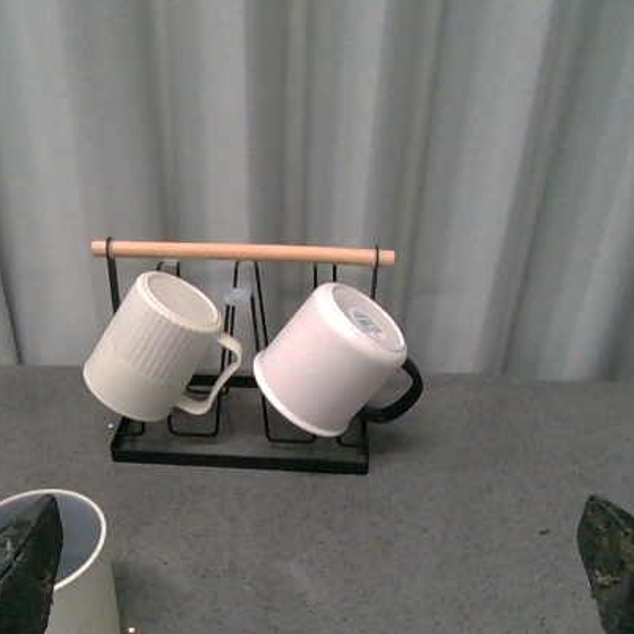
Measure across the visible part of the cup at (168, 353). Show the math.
Physical size ≈ 11.6 cm
Endpoints: (129, 416), (205, 295)
Size in pixels = √((205 - 129)² + (416 - 295)²) = 143 px
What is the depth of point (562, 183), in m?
0.62
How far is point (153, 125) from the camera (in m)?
0.59
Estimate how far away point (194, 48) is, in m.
0.55
